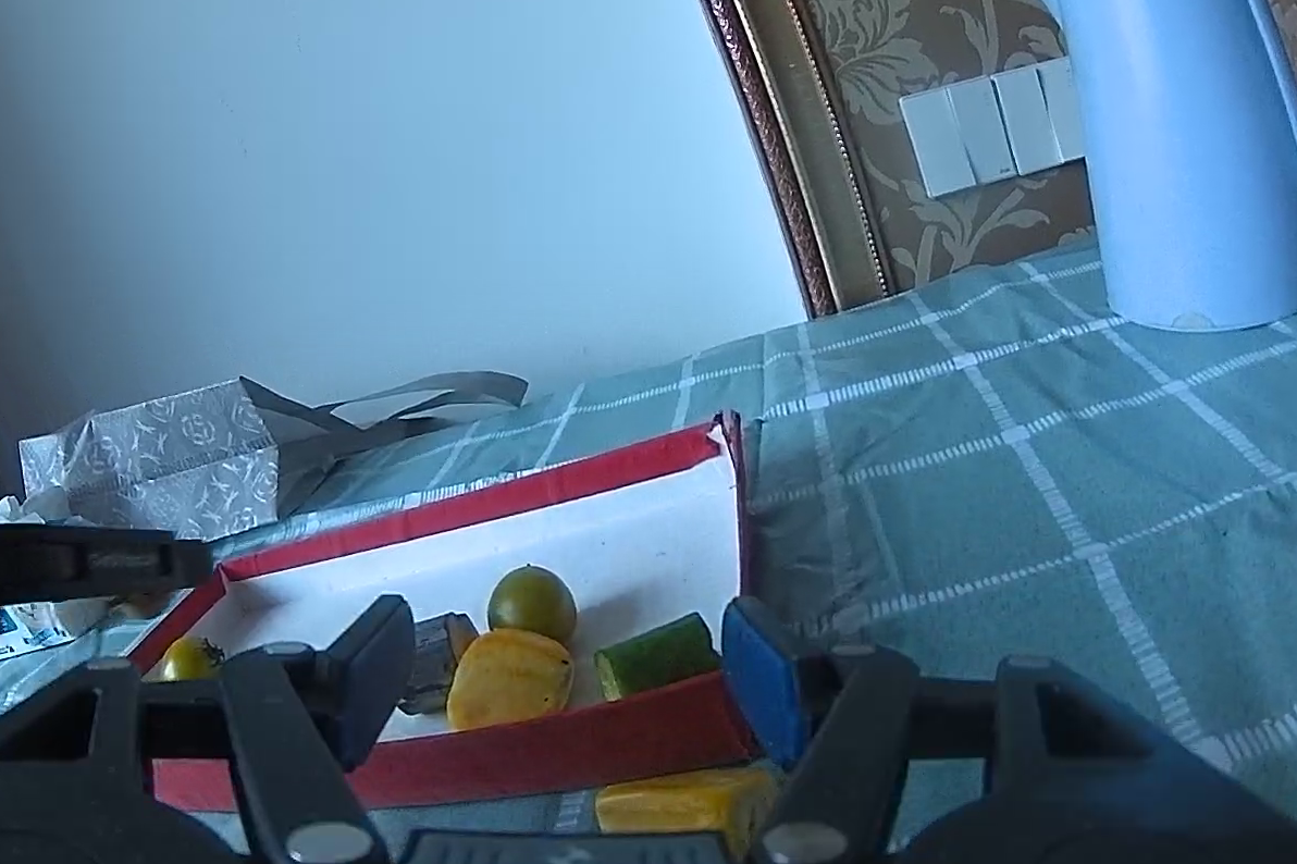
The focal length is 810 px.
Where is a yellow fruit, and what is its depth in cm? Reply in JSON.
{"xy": [515, 676], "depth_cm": 26.8}
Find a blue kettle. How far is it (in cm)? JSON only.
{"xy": [1209, 175], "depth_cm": 30.9}
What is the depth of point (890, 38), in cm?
59.2
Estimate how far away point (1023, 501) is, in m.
0.284
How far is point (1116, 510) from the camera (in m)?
0.249
